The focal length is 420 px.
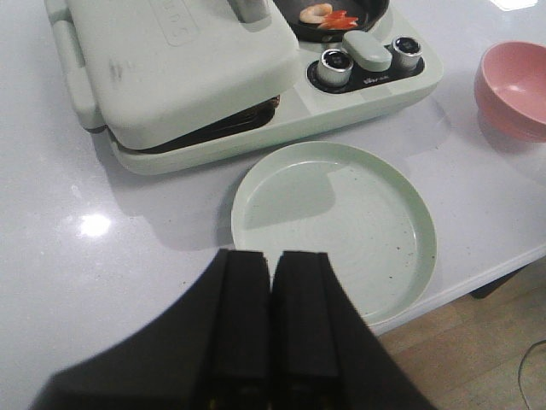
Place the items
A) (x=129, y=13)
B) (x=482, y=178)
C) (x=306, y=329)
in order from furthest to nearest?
1. (x=482, y=178)
2. (x=129, y=13)
3. (x=306, y=329)

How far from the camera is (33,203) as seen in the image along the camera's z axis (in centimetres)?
37.6

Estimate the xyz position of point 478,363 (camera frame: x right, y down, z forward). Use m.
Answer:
(0.531, 0.460, 1.096)

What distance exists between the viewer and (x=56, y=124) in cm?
42.8

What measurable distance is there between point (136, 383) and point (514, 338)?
133.0 centimetres

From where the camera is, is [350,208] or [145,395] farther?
[350,208]

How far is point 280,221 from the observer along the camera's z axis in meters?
0.387

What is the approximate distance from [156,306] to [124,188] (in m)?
0.119

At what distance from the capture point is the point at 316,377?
0.071 m

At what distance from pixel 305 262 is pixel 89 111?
284mm

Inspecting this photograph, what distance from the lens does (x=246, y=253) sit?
0.370 feet

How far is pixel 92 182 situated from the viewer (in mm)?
395

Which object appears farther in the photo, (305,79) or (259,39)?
(305,79)

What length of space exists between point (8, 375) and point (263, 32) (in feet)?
1.041

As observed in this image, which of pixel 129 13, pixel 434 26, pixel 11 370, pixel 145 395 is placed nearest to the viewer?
pixel 145 395

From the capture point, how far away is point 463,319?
1.158m

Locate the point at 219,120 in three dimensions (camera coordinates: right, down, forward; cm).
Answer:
(-4.4, -5.4, 34.1)

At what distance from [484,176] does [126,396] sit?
463 millimetres

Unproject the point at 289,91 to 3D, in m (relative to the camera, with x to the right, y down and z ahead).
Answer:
(0.015, -0.091, 0.406)

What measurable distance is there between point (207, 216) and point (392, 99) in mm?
219

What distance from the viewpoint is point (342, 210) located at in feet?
1.320

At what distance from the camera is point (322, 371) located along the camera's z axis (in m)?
0.071

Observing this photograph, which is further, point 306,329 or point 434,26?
point 434,26
